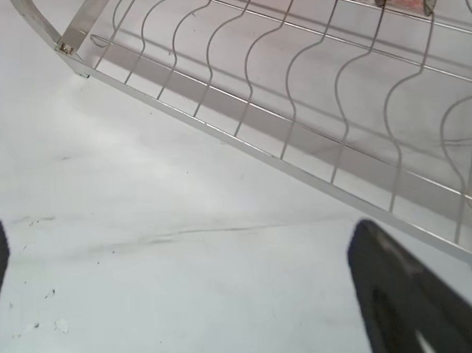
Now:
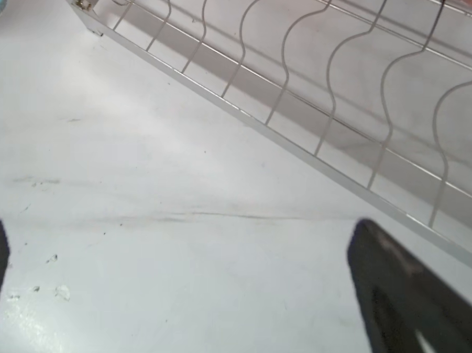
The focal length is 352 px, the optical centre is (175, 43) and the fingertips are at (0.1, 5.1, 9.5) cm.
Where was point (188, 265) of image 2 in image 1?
[177, 283]
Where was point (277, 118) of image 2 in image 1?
[245, 129]
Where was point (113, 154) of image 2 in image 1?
[102, 185]
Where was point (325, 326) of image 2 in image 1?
[312, 328]
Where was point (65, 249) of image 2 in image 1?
[61, 283]
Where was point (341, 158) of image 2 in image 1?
[304, 158]
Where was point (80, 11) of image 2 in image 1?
[65, 56]
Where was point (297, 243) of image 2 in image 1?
[280, 249]
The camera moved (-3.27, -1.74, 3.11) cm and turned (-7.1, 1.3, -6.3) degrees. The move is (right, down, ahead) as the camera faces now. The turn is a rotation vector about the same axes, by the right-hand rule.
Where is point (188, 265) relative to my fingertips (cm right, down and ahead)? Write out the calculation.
Same point in image 1: (177, 283)
Lens distortion: small
Corrected for the turn = (177, 283) rotated by (7.1, -1.3, 6.3) degrees = (147, 223)
Parallax in y = 223 - 265 = -42 px
Pixels from centre = 223 - 43 = 180 px
Depth = (focal length * move down - pixels from centre * move ahead) / parallax = (352 * (-1.74) - 180 * 3.11) / (-42) = (-612.48 - 559.8) / (-42) = -1172.28 / (-42) = 27.9 cm
Right of the camera ≈ 1.0 cm
Down from the camera ≈ 16.5 cm
From the fingertips = (right, down, depth) - fingertips = (1.0, 16.5, 27.9) - (0.1, 5.1, 9.5) = (0.9, 11.4, 18.4) cm
Would closing now pinch that exact spot? no
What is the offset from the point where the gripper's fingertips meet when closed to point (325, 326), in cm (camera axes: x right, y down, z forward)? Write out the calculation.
Same point in image 1: (312, 328)
Lens distortion: small
Corrected for the turn = (312, 328) rotated by (7.1, -1.3, 6.3) degrees = (265, 272)
Parallax in x = 265 - 325 = -60 px
Pixels from centre = 265 - 175 = 90 px
Depth = (focal length * move right - pixels from centre * move ahead) / parallax = (352 * (-3.27) - 90 * 3.11) / (-60) = (-1151.04 - 279.9) / (-60) = -1430.94 / (-60) = 23.8 cm
Right of the camera ≈ 10.1 cm
Down from the camera ≈ 18.0 cm
From the fingertips = (right, down, depth) - fingertips = (10.1, 18.0, 23.8) - (0.1, 5.1, 9.5) = (10.0, 12.9, 14.3) cm
Would closing now pinch that exact spot? no
